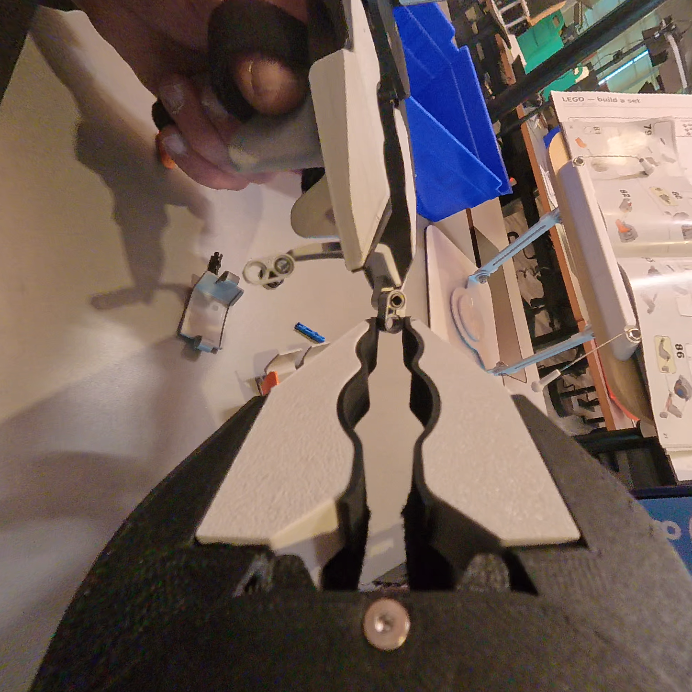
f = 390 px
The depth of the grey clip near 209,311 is 0.238 m.
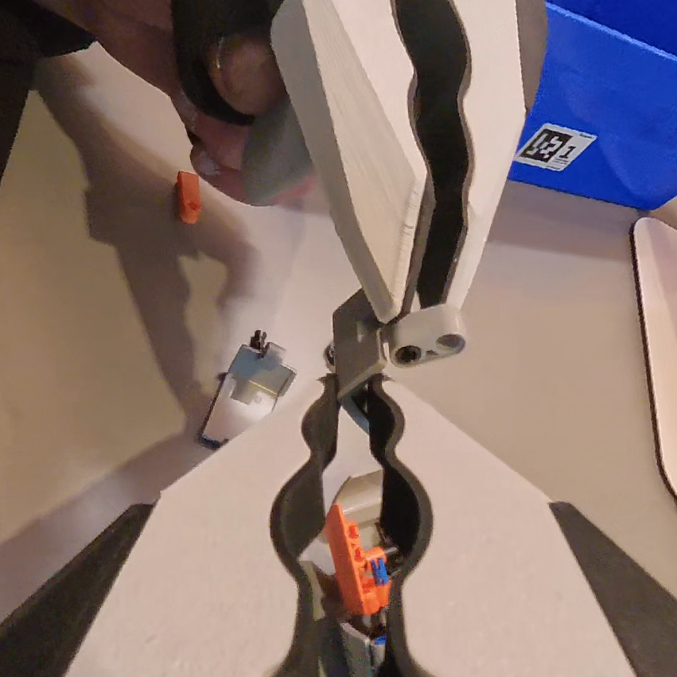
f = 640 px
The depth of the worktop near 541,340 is 0.351 m.
